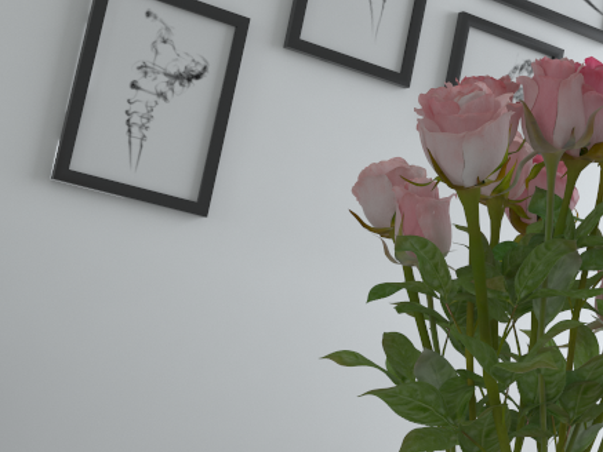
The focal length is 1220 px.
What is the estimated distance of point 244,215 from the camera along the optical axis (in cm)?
184

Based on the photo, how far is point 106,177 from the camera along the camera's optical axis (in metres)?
1.74

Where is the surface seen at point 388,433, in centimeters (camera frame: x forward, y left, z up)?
(195, -14, -33)

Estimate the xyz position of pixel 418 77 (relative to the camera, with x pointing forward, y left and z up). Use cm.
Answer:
(199, -19, 24)

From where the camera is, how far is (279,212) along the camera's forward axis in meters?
1.87

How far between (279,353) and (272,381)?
43mm

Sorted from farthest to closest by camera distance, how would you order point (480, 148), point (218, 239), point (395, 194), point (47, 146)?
point (218, 239)
point (47, 146)
point (395, 194)
point (480, 148)

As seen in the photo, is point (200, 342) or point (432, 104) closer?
point (432, 104)

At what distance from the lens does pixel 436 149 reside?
2.17 feet

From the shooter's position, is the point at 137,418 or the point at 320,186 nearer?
the point at 137,418

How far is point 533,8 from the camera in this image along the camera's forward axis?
2075 mm

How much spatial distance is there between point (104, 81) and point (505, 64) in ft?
2.31

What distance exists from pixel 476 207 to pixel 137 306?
114cm

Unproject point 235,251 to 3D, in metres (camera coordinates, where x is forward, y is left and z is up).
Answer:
(1.83, 0.10, -0.04)

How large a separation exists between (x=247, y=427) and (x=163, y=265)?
0.91ft

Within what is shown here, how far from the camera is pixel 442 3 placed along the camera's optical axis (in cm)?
201

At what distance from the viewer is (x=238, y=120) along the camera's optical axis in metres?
1.84

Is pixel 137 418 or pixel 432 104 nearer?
pixel 432 104

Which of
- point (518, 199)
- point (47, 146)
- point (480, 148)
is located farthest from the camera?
point (47, 146)

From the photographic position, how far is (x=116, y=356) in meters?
1.75

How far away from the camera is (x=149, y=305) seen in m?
1.77

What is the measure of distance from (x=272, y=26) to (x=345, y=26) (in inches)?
4.9

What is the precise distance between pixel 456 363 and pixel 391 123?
0.41 metres
